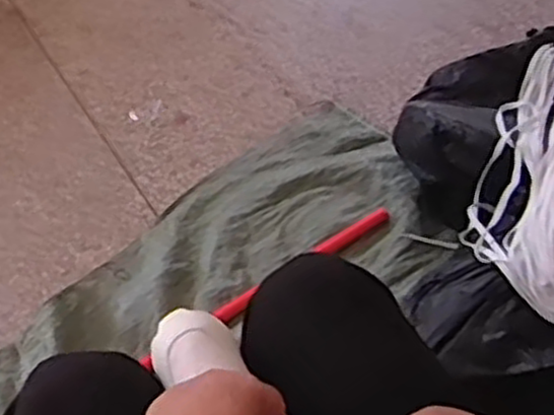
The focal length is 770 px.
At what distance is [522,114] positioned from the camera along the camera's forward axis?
1.128 meters

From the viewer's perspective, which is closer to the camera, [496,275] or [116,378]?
[116,378]

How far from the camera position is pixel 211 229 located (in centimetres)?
123.2

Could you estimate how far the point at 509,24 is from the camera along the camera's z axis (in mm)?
1548

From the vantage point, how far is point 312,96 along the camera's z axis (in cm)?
142.6

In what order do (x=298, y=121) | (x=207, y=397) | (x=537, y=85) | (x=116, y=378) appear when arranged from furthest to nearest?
(x=298, y=121) > (x=537, y=85) > (x=116, y=378) > (x=207, y=397)

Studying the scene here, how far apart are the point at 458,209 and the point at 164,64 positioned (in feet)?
2.194

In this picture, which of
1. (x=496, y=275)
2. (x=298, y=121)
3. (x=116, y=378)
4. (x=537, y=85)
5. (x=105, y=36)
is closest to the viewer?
(x=116, y=378)

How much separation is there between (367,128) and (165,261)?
0.430 m

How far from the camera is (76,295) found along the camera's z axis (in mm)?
1180

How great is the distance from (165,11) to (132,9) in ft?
0.232

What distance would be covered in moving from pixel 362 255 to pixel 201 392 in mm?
792

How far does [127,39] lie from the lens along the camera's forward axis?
1.548 m

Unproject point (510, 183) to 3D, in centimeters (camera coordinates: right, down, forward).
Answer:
(32.4, -3.4, 106.6)

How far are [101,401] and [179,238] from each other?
652 mm

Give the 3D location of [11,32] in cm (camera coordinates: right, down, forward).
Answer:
(-56.0, -36.8, 160.7)

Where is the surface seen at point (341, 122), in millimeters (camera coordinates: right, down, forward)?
(115, -152, 1367)

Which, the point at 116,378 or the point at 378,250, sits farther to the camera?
the point at 378,250

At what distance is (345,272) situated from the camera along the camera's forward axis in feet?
2.055

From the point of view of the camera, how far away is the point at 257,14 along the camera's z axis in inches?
63.41

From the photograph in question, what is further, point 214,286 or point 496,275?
point 214,286

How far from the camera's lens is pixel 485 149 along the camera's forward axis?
1.096 meters

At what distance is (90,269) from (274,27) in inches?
25.71
